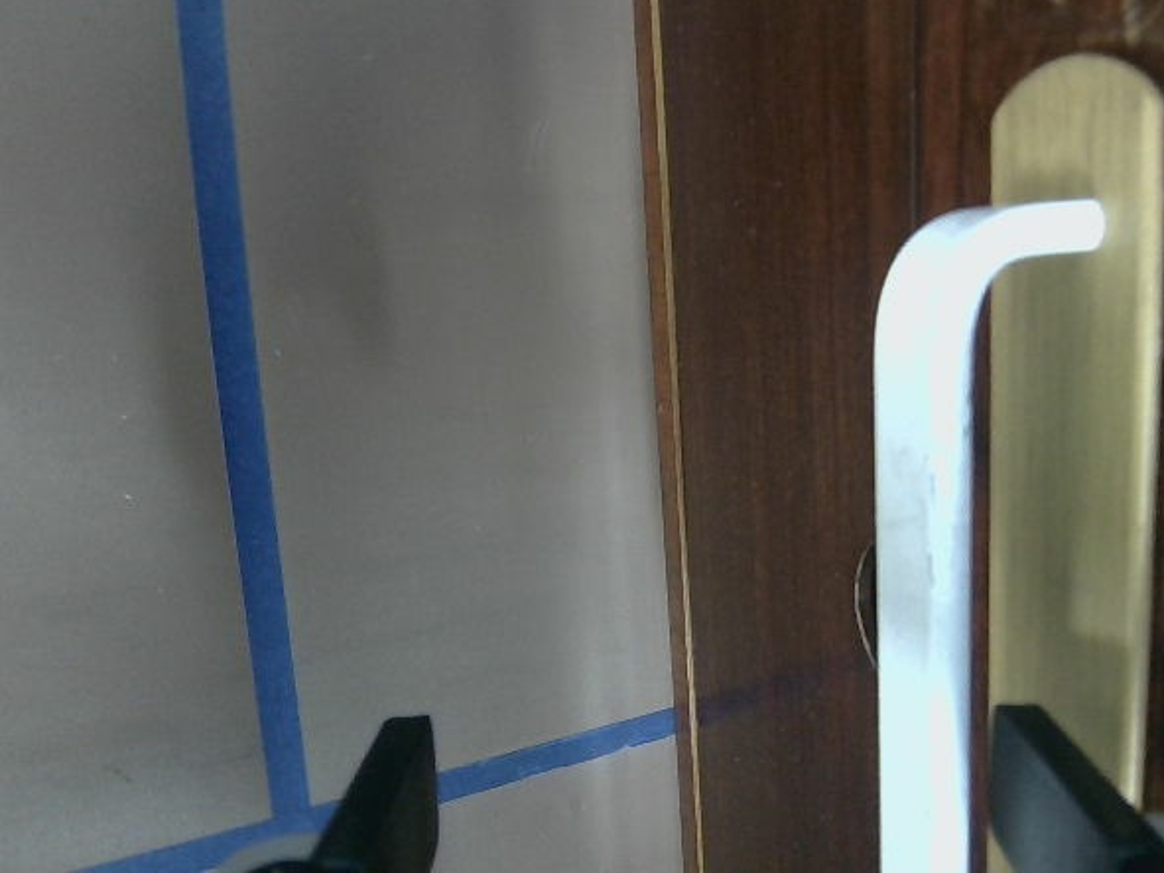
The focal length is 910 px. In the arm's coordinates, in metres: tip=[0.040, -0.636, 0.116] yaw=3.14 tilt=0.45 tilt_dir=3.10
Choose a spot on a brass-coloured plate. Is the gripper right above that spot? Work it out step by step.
Brass-coloured plate: at (1084, 125)
Going straight down, the gripper lands at: (501, 555)
Error right in the image ≈ 0.045 m
Error up in the image ≈ 0.100 m
Image right, in the arm's axes = (cos(yaw), sin(yaw)) = (cos(3.14), sin(3.14)) = (-1.000, 0.002)
Image up, in the arm's axes = (-sin(yaw), cos(yaw)) = (-0.002, -1.000)
Move = error right × image right + error up × image up = 0.045 × (-1.000, 0.002) + 0.100 × (-0.002, -1.000) = (-0.045, -0.100) m
New position = tip + move = (0.040, -0.636) + (-0.045, -0.100) = (-0.005, -0.736) m
Distance to move = √((-0.045)² + (-0.100)²) = 0.110 m
Lined up (within 0.02 m)? 0.110 ≥ 0.02, so no
